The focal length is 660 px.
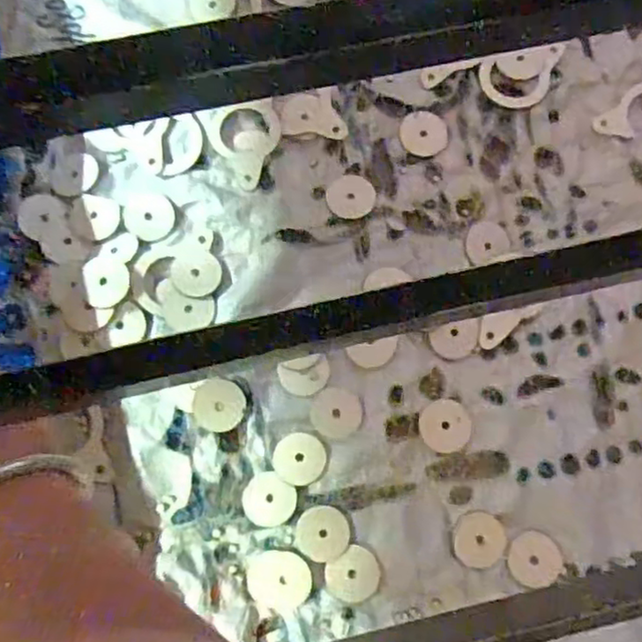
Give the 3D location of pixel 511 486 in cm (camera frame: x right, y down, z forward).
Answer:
(11.5, 10.0, 40.1)

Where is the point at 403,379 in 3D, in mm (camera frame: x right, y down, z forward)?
(52, 37, 414)

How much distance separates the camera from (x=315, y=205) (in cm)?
43.2

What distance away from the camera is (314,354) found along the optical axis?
416 mm

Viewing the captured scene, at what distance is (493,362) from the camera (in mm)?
413

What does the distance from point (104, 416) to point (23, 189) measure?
162 mm

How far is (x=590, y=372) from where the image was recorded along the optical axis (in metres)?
0.408

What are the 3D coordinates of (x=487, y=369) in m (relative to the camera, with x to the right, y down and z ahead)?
(0.104, 0.031, 0.412)

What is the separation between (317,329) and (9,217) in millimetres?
212

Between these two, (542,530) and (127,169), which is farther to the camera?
(127,169)

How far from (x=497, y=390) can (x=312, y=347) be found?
11.8 centimetres

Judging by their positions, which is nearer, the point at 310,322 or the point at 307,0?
the point at 310,322

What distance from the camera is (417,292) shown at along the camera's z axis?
42.5cm

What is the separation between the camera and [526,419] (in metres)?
0.404

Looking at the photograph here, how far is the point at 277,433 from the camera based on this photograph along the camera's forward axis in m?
0.408

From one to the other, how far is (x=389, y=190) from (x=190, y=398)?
186 millimetres

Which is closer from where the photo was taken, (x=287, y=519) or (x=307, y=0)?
(x=287, y=519)

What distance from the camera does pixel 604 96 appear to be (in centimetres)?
44.4

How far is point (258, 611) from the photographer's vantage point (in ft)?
1.277

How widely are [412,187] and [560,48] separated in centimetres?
14.0

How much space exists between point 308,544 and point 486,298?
0.618 feet
